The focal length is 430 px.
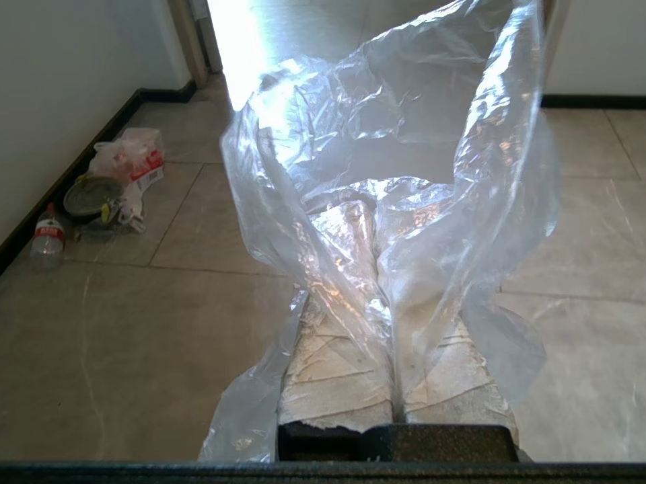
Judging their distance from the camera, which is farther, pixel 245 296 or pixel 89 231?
pixel 89 231

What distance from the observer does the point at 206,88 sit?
5.478ft

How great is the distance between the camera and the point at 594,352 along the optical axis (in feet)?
2.662

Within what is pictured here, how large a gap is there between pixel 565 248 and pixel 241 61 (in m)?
1.442

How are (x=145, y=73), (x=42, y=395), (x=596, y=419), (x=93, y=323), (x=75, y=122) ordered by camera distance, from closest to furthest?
(x=596, y=419)
(x=42, y=395)
(x=93, y=323)
(x=75, y=122)
(x=145, y=73)

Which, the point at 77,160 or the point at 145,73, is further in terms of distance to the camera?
the point at 145,73

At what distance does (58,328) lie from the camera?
0.949m

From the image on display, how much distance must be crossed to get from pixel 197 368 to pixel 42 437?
0.940ft

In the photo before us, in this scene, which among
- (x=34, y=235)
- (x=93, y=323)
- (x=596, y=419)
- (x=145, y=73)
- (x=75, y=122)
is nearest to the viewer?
(x=596, y=419)

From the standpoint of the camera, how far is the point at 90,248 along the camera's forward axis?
1.111m

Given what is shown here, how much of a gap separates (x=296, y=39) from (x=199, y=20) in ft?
1.685

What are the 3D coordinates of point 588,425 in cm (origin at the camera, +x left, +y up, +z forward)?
(-45.1, -31.3, 72.2)

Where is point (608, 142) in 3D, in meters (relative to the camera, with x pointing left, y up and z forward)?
(-0.842, 0.293, 1.258)

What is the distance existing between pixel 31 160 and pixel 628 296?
1.471 m

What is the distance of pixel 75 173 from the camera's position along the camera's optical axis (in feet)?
4.299

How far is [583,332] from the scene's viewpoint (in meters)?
0.842

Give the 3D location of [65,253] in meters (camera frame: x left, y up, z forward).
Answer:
(0.647, -0.030, 1.104)

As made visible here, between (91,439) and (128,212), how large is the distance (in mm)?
560

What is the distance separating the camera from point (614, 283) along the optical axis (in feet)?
3.010

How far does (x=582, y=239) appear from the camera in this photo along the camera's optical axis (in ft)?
3.311

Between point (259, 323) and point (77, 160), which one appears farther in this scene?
point (77, 160)

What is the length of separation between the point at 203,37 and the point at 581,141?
1337 millimetres

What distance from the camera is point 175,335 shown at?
0.913 m
